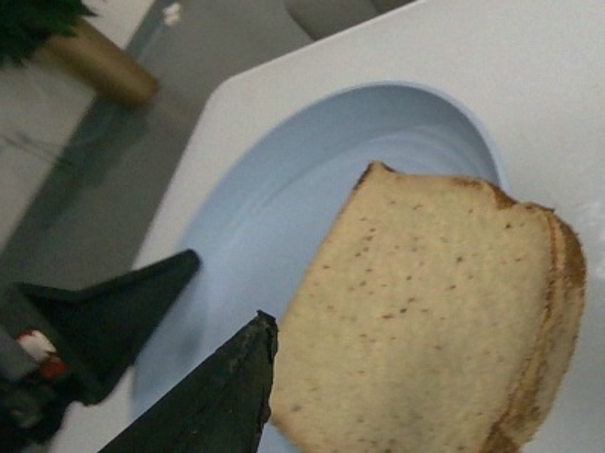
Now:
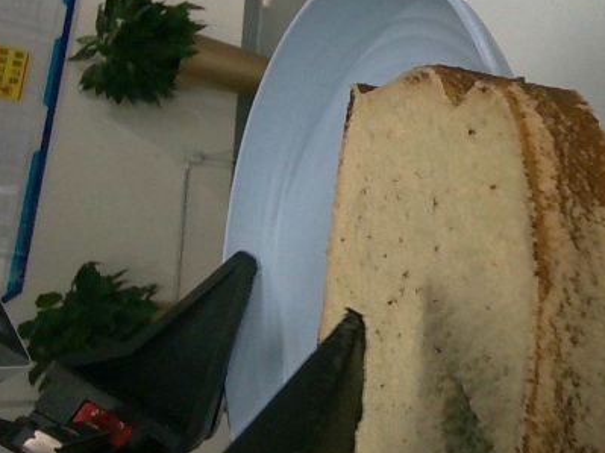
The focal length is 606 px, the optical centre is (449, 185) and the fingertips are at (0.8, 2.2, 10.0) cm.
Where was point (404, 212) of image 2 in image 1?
[418, 260]
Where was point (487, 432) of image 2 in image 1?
[478, 392]
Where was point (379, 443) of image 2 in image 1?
[351, 410]
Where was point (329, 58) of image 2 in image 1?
[340, 132]
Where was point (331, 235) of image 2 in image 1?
[312, 261]
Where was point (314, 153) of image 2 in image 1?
[291, 196]
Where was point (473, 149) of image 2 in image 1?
[507, 236]
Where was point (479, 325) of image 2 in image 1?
[484, 334]
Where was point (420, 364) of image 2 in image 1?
[416, 357]
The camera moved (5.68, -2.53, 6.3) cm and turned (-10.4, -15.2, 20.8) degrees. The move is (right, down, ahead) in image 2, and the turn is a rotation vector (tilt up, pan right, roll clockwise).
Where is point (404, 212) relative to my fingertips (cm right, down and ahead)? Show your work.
Same point in image 1: (418, 260)
Lens distortion: small
Corrected for the turn = (418, 260) rotated by (10.4, 15.2, -20.8) degrees = (587, 129)
Parallax in x = 587 - 404 = 183 px
Pixels from centre = 587 - 449 = 138 px
Depth = (focal length * move right - pixels from centre * move ahead) / parallax = (606 * 5.68 - 138 * 6.3) / 183 = (3442.08 - 869.4) / 183 = 2572.68 / 183 = 14.1 cm
Right of the camera = (x - centre x) * depth / focal length = (404 - 449) * 14.1 / 606 = -1.0 cm
Down from the camera = (y - centre y) * depth / focal length = (212 - 185) * 14.1 / 606 = 0.6 cm
Offset = (right, down, depth) - fingertips = (-1.0, 0.6, 14.1) - (0.8, 2.2, 10.0) = (-1.8, -1.6, 4.1) cm
Between the fingers? no
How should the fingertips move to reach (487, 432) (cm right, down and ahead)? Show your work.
Same point in image 1: (478, 392)
Lens distortion: small
Corrected for the turn = (478, 392) rotated by (10.4, 15.2, -20.8) degrees = (692, 232)
Parallax in x = 692 - 487 = 205 px
Pixels from centre = 692 - 449 = 243 px
Depth = (focal length * move right - pixels from centre * move ahead) / parallax = (606 * 5.68 - 243 * 6.3) / 205 = (3442.08 - 1530.9) / 205 = 1911.18 / 205 = 9.3 cm
Right of the camera = (x - centre x) * depth / focal length = (487 - 449) * 9.3 / 606 = 0.6 cm
Down from the camera = (y - centre y) * depth / focal length = (432 - 185) * 9.3 / 606 = 3.8 cm
Offset = (right, down, depth) - fingertips = (0.6, 3.8, 9.3) - (0.8, 2.2, 10.0) = (-0.2, 1.6, -0.7) cm
Between the fingers? maybe
